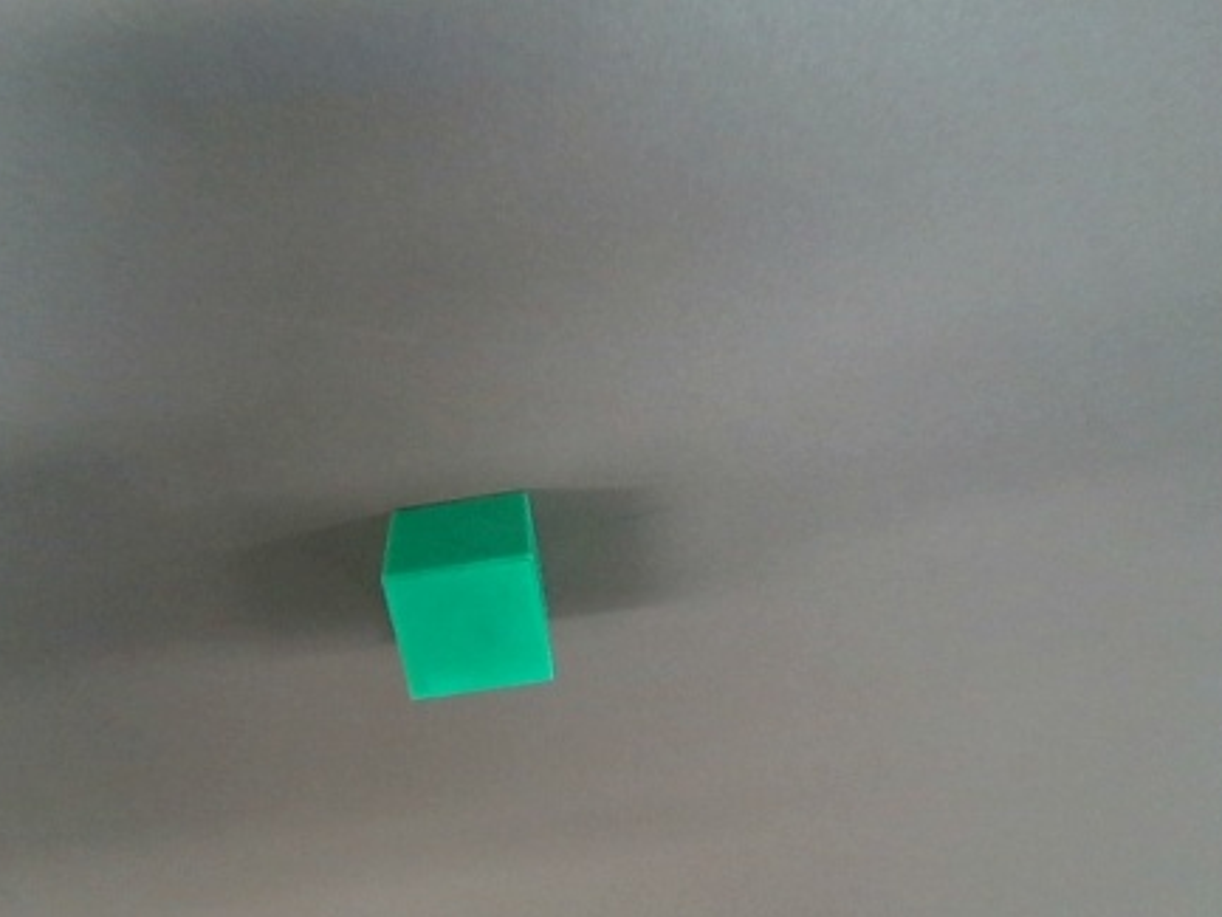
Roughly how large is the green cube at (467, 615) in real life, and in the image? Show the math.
Real span ≈ 4.7 cm
Opposite edges: (451, 504), (479, 691)
Apparent span = √((479 - 451)² + (691 - 504)²) = 189 px
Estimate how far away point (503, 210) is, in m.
0.238
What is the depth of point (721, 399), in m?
0.260
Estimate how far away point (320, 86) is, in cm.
22.5
